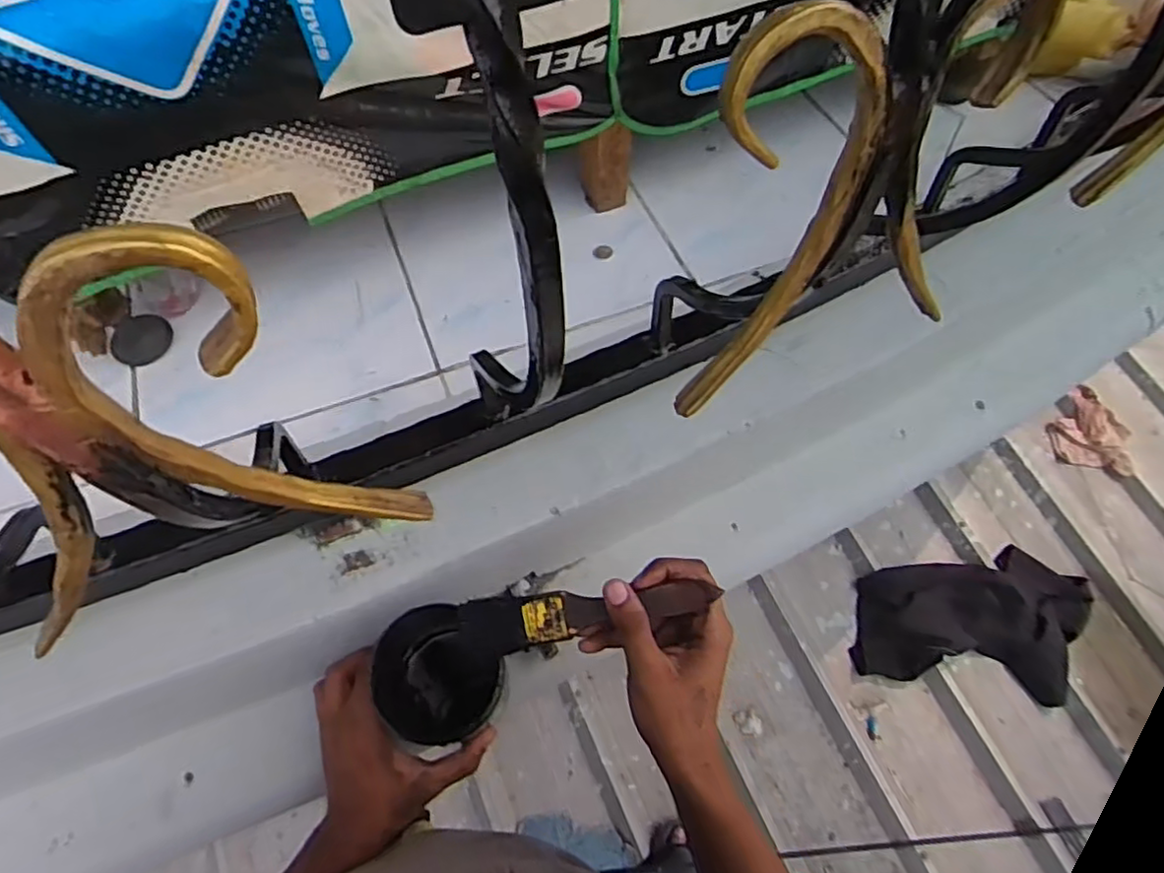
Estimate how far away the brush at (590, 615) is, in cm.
43.4
